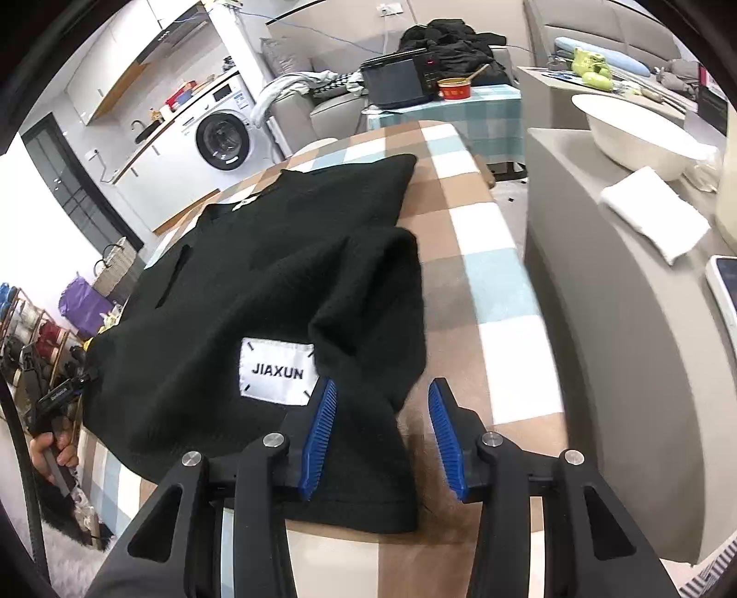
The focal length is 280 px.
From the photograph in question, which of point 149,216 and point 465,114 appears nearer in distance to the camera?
point 465,114

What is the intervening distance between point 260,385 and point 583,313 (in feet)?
0.84

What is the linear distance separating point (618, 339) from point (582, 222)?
0.281 ft

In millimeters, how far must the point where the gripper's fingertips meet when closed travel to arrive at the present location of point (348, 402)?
25

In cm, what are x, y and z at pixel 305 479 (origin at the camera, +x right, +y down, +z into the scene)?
(-2.0, 4.4, 6.4)

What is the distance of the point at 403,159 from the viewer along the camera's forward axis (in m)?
0.30

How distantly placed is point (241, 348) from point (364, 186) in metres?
0.21

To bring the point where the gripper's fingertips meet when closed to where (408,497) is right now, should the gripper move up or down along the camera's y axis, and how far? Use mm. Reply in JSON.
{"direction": "down", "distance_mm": 57}

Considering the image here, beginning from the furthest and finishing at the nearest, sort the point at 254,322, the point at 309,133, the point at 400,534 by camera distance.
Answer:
the point at 309,133 > the point at 254,322 > the point at 400,534

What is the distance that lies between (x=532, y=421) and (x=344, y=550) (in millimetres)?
133

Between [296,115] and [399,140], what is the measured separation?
148.1 centimetres

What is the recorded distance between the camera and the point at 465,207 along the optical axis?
25.2 cm

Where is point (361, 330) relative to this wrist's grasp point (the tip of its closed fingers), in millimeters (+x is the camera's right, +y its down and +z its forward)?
(-12, -26, 48)

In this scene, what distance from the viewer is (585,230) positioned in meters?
0.15

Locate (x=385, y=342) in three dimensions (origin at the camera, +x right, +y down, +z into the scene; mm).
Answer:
(4, 17, 177)

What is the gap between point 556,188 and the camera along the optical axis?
192 mm

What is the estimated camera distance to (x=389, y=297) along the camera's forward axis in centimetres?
18.8

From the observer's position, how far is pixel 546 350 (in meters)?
0.15

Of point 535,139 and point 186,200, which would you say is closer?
point 535,139

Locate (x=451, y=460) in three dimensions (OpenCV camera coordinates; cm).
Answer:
(2.2, 4.5, 7.6)

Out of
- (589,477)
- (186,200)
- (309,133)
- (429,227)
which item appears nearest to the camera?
(589,477)

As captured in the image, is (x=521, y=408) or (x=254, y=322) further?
(x=254, y=322)

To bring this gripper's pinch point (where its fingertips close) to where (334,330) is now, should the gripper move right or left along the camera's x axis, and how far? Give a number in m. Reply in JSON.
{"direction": "left", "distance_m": 0.029}

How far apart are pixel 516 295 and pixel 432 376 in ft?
0.28

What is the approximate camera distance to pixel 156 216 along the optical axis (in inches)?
90.76

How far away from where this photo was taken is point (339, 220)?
0.26 meters

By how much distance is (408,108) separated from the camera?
81.3cm
